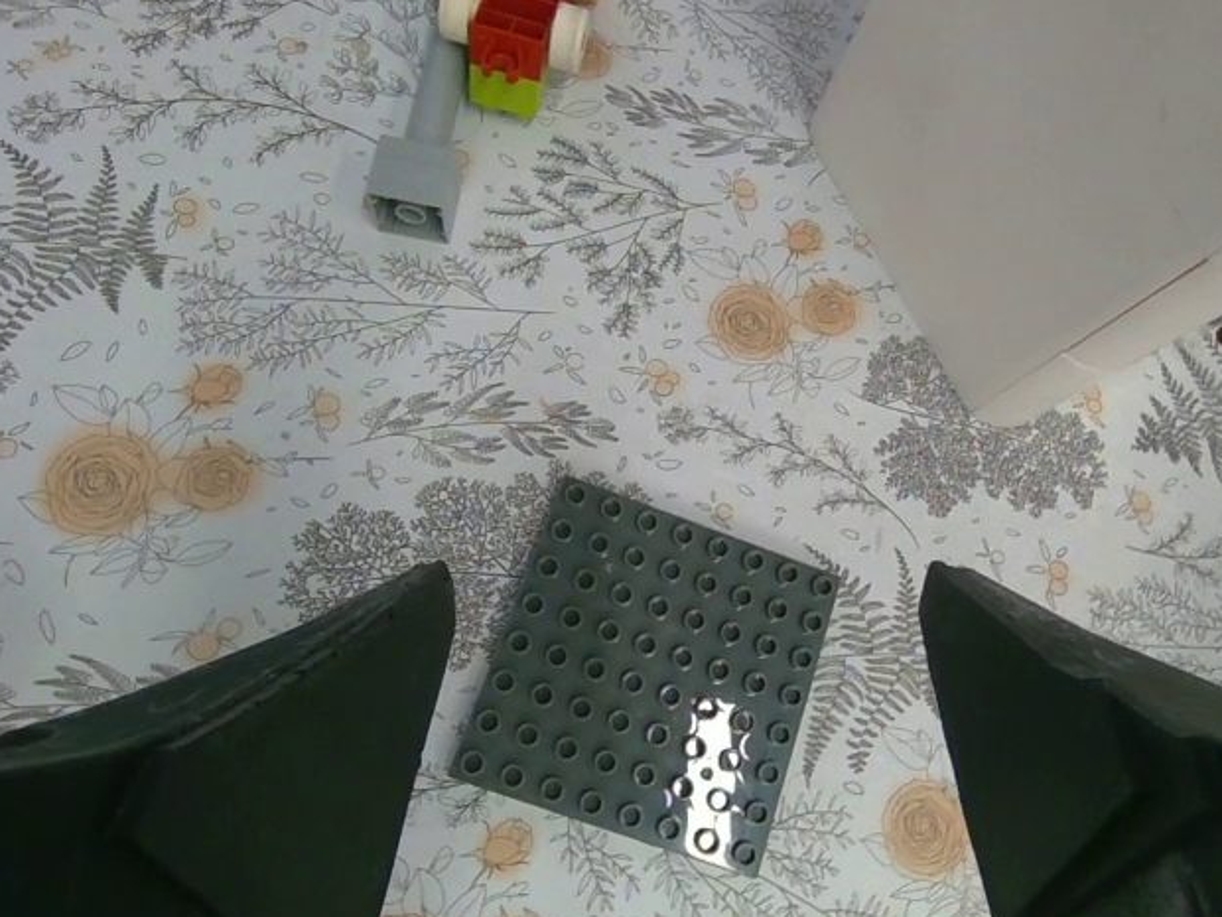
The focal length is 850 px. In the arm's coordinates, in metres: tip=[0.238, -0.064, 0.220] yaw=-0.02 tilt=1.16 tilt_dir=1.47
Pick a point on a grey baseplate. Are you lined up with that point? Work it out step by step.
Grey baseplate: at (655, 687)
Where the gripper would land, going straight down: (593, 660)
Error right in the picture ≈ 0.025 m
Error up in the picture ≈ -0.010 m
Picture right, in the arm's axes = (cos(yaw), sin(yaw)) = (cos(-0.02), sin(-0.02)) = (1.000, -0.020)
Picture up, in the arm's axes = (-sin(yaw), cos(yaw)) = (0.020, 1.000)
Move = error right × picture right + error up × picture up = 0.025 × (1.000, -0.020) + (-0.010) × (0.020, 1.000) = (0.025, -0.011) m
Goal = tip + move = (0.238, -0.064) + (0.025, -0.011) = (0.263, -0.075) m
Length of the move = √(0.025² + (-0.011)²) = 0.027 m
Lined up (within 0.02 m)? 0.027 ≥ 0.02, so no
